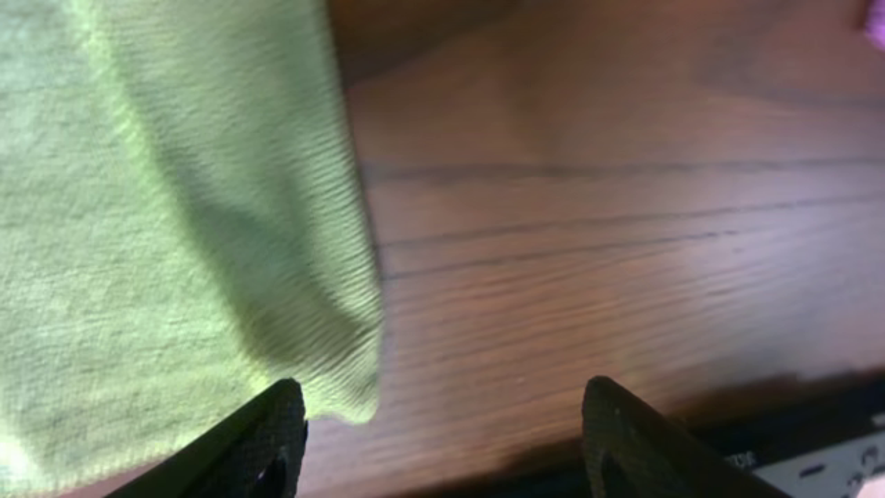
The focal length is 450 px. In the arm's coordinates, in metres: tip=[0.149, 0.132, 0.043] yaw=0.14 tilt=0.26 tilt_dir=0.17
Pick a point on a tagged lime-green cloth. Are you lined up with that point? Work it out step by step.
Tagged lime-green cloth: at (188, 289)
Where the gripper would land: (393, 284)
Offset right in the picture ≈ -0.060 m
Offset up in the picture ≈ 0.006 m
Picture right, in the arm's axes = (cos(yaw), sin(yaw)) = (cos(0.14), sin(0.14)) = (0.990, 0.140)
Picture up, in the arm's axes = (-sin(yaw), cos(yaw)) = (-0.140, 0.990)
Move = offset right × picture right + offset up × picture up = -0.060 × (0.990, 0.140) + 0.006 × (-0.140, 0.990) = (-0.060, -0.002) m
New position = tip + move = (0.149, 0.132) + (-0.060, -0.002) = (0.089, 0.130) m
Length of the move = √((-0.060)² + (-0.002)²) = 0.060 m
Lined up (within 0.02 m)? 0.060 ≥ 0.02, so no
